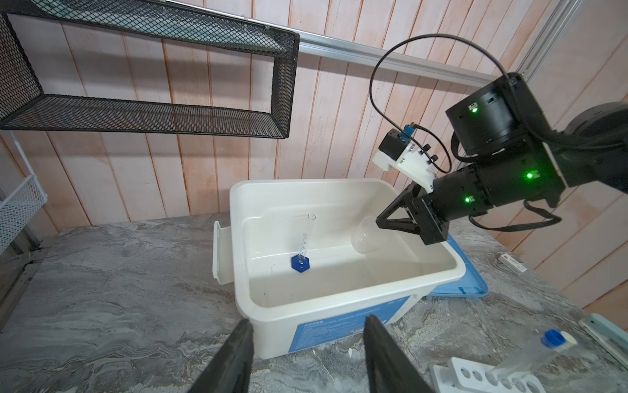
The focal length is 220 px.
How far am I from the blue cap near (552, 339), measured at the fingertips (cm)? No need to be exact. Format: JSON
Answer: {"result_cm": 37}
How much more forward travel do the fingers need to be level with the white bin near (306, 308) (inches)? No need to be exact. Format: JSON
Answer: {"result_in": 4}
